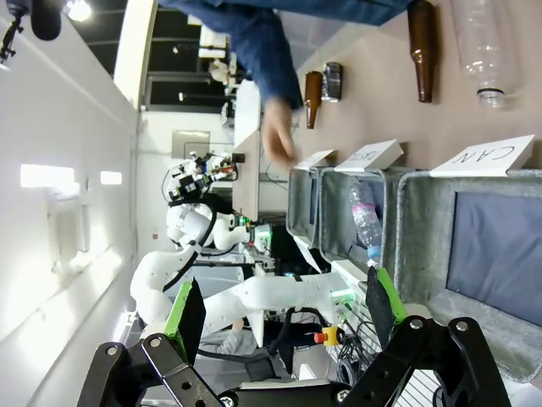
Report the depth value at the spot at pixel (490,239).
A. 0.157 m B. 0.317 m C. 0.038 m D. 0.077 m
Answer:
B.
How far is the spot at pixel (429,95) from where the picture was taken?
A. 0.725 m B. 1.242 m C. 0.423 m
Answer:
C.
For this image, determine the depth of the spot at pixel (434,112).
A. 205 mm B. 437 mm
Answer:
B.
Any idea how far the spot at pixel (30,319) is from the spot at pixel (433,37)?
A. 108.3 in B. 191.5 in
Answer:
A.
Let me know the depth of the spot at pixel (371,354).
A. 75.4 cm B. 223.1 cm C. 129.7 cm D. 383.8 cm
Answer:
A.
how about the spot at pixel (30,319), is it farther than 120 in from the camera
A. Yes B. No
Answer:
B.
